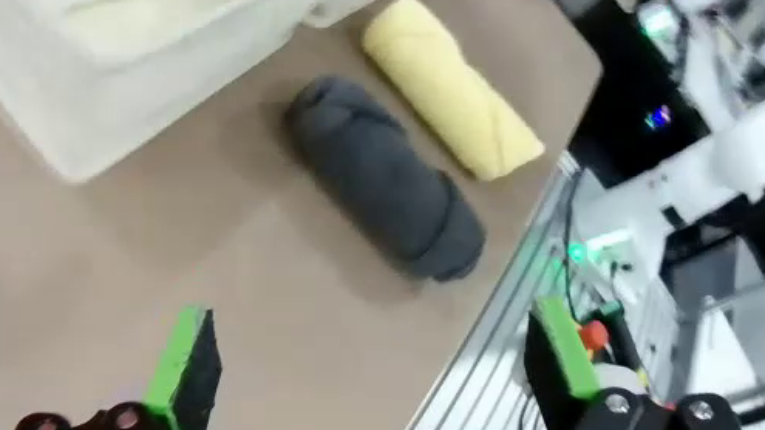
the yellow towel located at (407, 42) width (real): 0.073 m
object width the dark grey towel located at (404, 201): 0.076 m
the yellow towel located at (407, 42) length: 0.213 m
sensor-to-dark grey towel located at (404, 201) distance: 0.450 m
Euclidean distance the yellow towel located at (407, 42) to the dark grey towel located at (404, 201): 0.189 m
